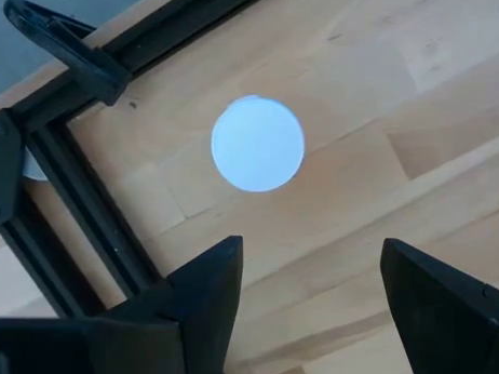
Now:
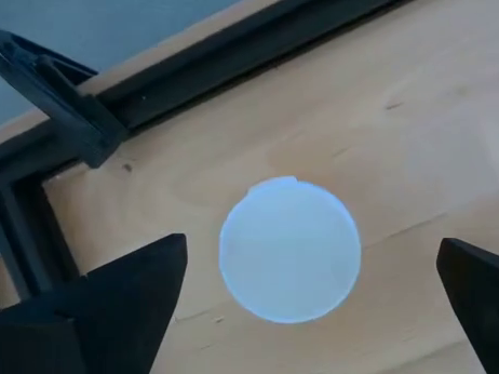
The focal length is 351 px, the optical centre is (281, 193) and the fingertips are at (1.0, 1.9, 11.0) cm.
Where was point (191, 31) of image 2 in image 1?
out of view
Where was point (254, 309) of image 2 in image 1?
[240, 183]
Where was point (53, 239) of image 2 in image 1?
[84, 166]
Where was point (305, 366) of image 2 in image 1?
[283, 238]
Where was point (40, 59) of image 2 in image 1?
[51, 21]
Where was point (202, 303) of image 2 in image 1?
[205, 201]
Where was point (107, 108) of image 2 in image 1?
[112, 57]
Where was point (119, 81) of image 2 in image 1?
[120, 33]
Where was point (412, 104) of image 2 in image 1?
[348, 34]
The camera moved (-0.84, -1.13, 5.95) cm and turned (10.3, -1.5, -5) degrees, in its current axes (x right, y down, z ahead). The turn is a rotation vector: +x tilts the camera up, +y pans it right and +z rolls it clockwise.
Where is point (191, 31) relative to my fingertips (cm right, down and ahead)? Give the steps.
In image 1: out of view, so can't triangulate
Depth ≈ 16.7 cm
Right of the camera = (x − centre x) × depth / focal length = (191 − 281) × 16.7 / 351 = -4.3 cm
Down from the camera = (y − centre y) × depth / focal length = (31 − 193) × 16.7 / 351 = -7.7 cm
From the fingertips = (right, down, depth) − fingertips = (-4.3, -7.7, 16.7) − (1.0, 1.9, 11.0) = (-5.3, -9.6, 5.7) cm
Between the fingers? no
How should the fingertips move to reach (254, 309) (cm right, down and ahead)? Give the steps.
In image 1: (240, 183)
Lens distortion: small
Without the rotation = (240, 183) rotated by (-10.3, 1.5, 5) degrees = (247, 243)
Shift in y = 243 − 309 = -66 px
Pixels from centre = 243 − 193 = 50 px
Depth = (focal length × move down − pixels from centre × move ahead) / shift = (351 × (-1.13) − 50 × 5.95) / (-66) = (-396.63 − 297.5) / (-66) = -694.13 / (-66) = 10.5 cm
Right of the camera = (x − centre x) × depth / focal length = (254 − 281) × 10.5 / 351 = -0.8 cm
Down from the camera = (y − centre y) × depth / focal length = (309 − 193) × 10.5 / 351 = 3.5 cm
From the fingertips = (right, down, depth) − fingertips = (-0.8, 3.5, 10.5) − (1.0, 1.9, 11.0) = (-1.8, 1.6, -0.5) cm
Between the fingers? maybe
